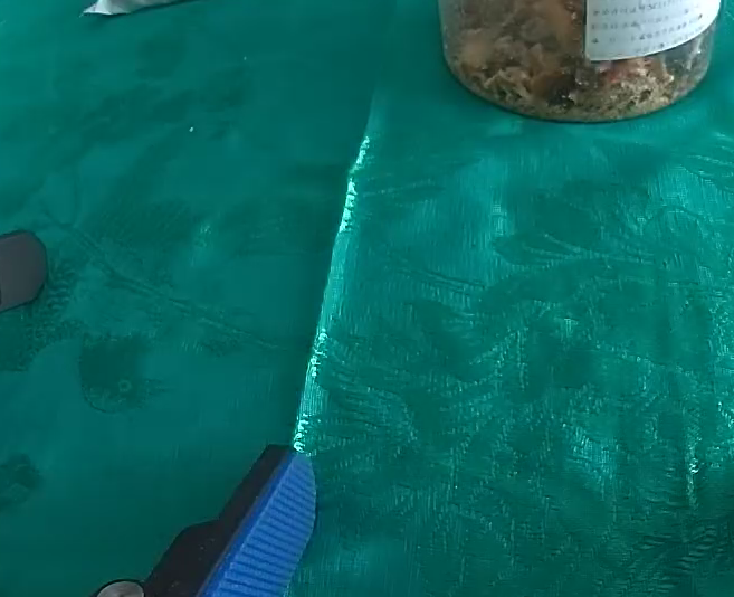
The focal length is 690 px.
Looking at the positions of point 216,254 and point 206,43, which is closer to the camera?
point 216,254

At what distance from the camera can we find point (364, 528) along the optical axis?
0.386 ft

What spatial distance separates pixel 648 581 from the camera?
10.0 centimetres

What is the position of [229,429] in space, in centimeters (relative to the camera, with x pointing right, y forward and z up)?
(-2.8, 13.6, -2.6)

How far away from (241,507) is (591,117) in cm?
12.7

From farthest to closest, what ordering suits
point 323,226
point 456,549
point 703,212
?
point 323,226, point 703,212, point 456,549

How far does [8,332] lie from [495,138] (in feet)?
0.454

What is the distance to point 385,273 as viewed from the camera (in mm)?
150

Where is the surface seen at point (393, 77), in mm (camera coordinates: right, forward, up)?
(6, 194, 64)

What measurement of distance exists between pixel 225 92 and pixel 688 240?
14.4 cm

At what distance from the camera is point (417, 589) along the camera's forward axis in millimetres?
109

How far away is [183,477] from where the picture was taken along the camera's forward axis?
0.131m

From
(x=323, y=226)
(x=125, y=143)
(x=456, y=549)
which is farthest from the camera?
(x=125, y=143)

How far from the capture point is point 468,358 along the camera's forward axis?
0.438ft

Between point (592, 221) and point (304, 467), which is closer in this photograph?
point (304, 467)

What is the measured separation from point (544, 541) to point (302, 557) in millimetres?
42

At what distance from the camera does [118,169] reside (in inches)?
7.71

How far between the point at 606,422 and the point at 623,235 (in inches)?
1.80

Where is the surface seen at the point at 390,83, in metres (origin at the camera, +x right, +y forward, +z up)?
(0.005, 0.193, 0.062)

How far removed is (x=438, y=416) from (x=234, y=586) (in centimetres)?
5.4

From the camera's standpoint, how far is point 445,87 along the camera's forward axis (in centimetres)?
18.6

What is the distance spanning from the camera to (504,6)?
152 mm

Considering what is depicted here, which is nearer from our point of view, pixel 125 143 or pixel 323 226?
pixel 323 226
